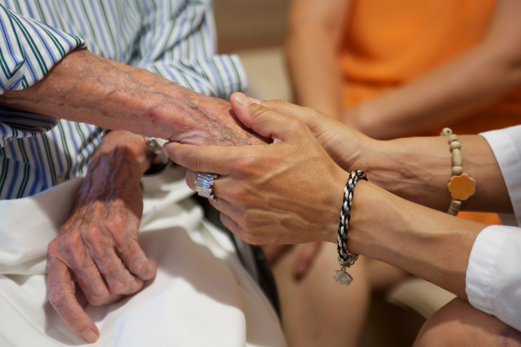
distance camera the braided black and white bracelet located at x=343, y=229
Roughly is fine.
15 inches
